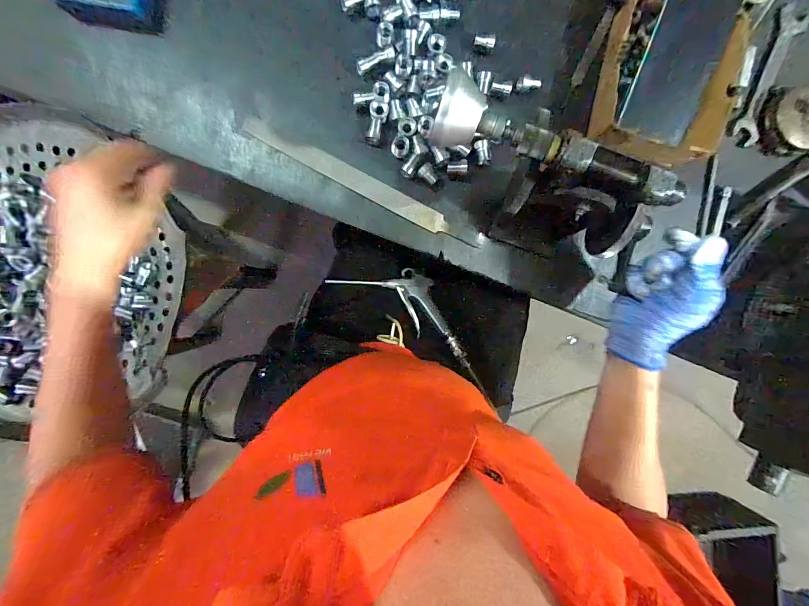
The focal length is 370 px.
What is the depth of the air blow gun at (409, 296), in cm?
57.0
